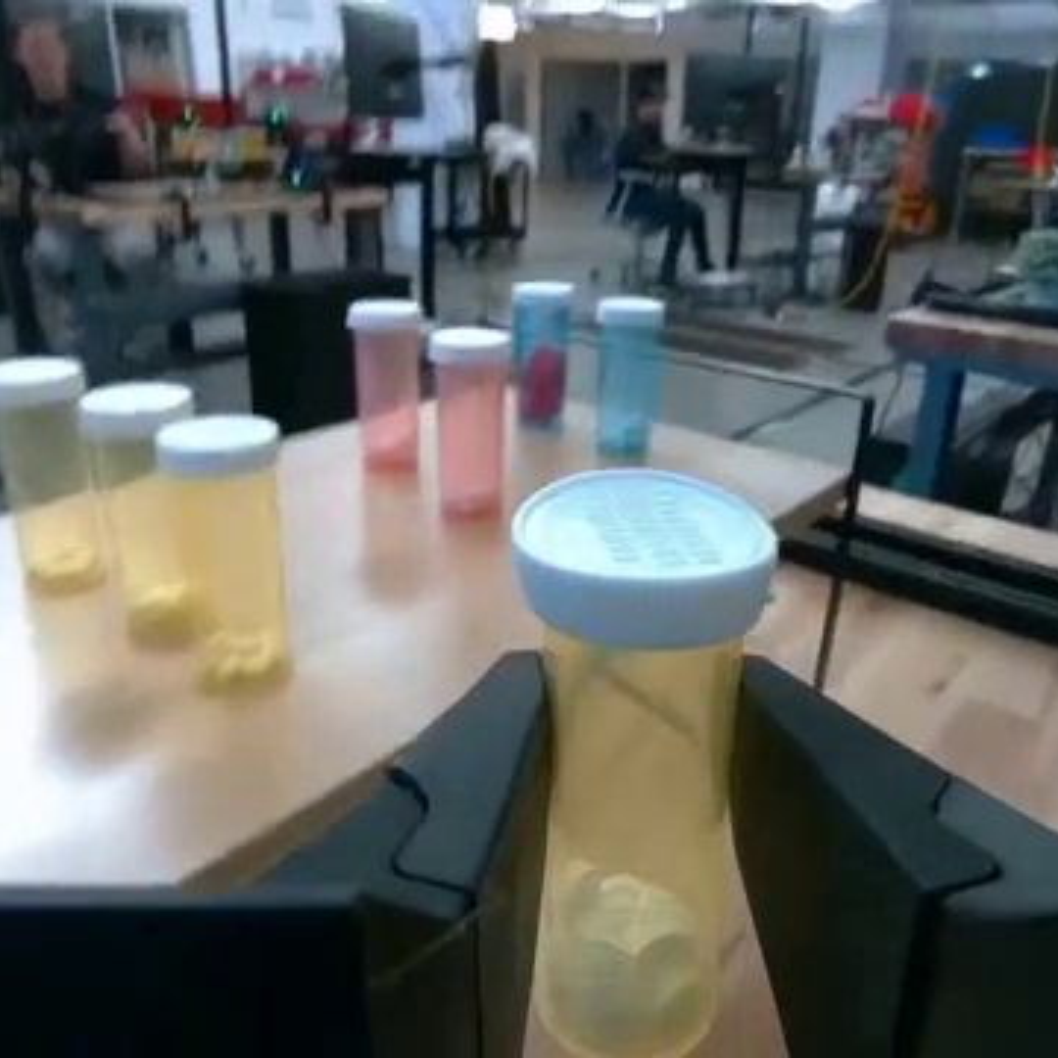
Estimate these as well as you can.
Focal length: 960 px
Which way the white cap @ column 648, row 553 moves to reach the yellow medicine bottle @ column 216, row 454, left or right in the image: left.
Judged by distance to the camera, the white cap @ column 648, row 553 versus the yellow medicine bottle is closer.
